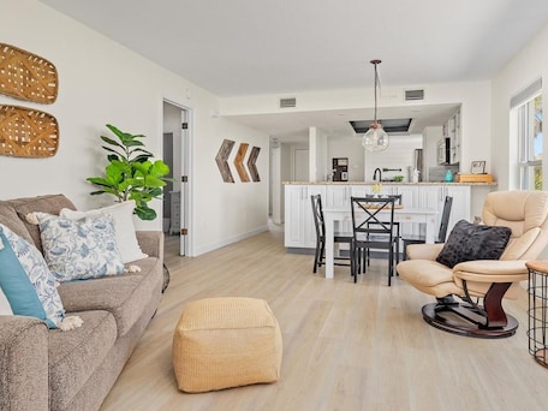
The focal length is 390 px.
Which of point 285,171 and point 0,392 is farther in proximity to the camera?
point 285,171

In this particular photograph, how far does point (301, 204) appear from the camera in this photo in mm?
6041

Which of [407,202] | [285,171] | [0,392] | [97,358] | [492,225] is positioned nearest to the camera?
[0,392]

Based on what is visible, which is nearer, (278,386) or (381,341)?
(278,386)

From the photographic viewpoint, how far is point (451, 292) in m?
2.75

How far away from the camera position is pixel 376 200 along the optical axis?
4.14m

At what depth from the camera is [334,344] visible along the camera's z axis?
262 centimetres

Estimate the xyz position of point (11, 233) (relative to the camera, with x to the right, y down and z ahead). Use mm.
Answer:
(-1224, 130, 1842)

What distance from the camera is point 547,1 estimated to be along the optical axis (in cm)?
298

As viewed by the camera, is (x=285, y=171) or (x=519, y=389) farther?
(x=285, y=171)

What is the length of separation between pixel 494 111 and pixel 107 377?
5444mm

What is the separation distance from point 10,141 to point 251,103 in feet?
13.3

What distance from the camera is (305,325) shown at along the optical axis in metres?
2.97

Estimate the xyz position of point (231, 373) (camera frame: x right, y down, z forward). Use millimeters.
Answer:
(-214, 842, 2011)

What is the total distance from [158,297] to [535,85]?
12.9ft

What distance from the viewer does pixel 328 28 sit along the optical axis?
352 cm

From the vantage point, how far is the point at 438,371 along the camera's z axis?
88.2 inches

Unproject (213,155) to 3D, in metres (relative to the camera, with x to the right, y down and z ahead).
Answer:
(-0.97, -0.80, 6.23)

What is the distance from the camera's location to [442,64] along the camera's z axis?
4.62m

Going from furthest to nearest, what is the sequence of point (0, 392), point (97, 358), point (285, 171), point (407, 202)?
1. point (285, 171)
2. point (407, 202)
3. point (97, 358)
4. point (0, 392)

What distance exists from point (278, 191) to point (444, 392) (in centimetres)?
870

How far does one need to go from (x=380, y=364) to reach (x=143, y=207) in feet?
8.00

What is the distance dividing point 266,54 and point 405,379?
3444mm
